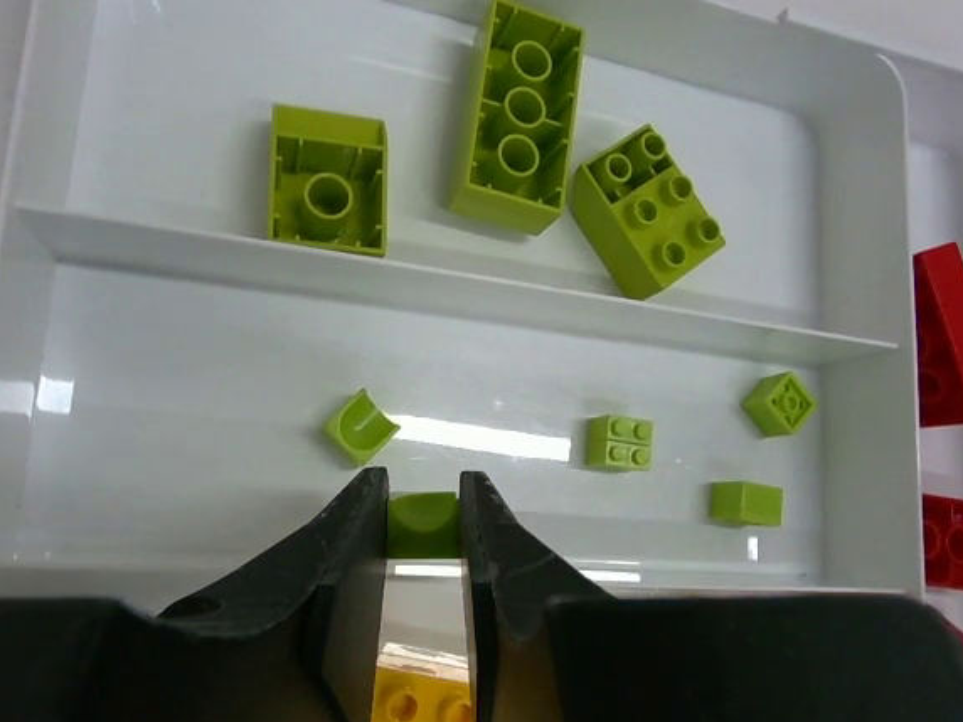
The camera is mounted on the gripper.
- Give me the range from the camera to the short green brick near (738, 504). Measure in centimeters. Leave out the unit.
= 21.2
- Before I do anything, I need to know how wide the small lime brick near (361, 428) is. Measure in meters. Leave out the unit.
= 0.016
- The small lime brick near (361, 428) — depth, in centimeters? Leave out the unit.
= 18.3
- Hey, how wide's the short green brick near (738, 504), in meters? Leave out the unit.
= 0.013
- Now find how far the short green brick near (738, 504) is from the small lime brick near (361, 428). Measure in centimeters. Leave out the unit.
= 12.4
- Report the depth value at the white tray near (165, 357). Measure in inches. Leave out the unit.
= 7.1
